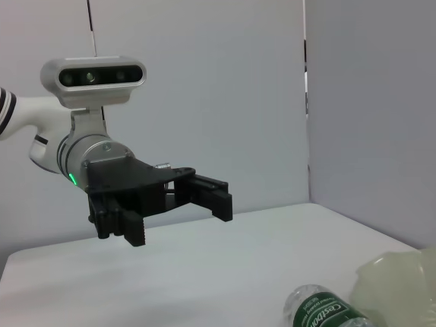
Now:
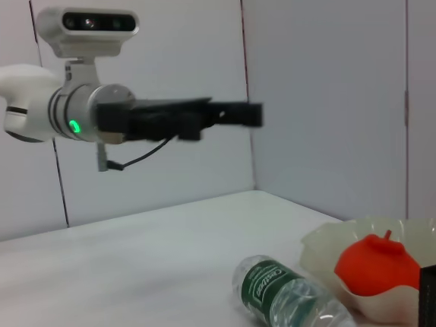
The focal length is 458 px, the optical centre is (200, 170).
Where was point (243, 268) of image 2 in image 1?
[298, 296]
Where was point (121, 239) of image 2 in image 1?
[168, 248]
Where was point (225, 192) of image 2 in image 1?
[278, 203]
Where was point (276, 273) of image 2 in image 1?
[335, 308]
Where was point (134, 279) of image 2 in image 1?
[178, 294]
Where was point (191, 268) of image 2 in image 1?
[239, 286]
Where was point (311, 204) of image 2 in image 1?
[372, 223]
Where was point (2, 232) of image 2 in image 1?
[53, 234]
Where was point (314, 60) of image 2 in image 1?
[381, 68]
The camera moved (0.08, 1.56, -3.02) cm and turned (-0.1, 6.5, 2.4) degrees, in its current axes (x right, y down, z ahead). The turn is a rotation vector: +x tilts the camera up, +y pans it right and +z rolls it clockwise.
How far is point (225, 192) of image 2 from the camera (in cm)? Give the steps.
In image 1: (278, 203)
Lens distortion: small
With the camera's turn undone = (278, 203) rotated by (0.1, -6.5, -2.4) degrees = (227, 200)
Disparity in y = 200 - 192 = 8 px, too small to triangulate
Depth by eye ≈ 99.7 cm
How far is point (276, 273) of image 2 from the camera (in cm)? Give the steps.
In image 1: (335, 308)
Lens distortion: small
With the camera's turn undone = (335, 308) rotated by (0.1, -6.5, -2.4) degrees = (286, 299)
Disparity in y = 299 - 273 = 26 px
Pixels from centre = 299 - 170 = 129 px
Depth = (focal length × move down - pixels from centre × move ahead) / disparity = (458 × 1.56 - 129 × (-3.02)) / 26 = (714.48 - (-389.58)) / 26 = 1104.06 / 26 = 42.5 cm
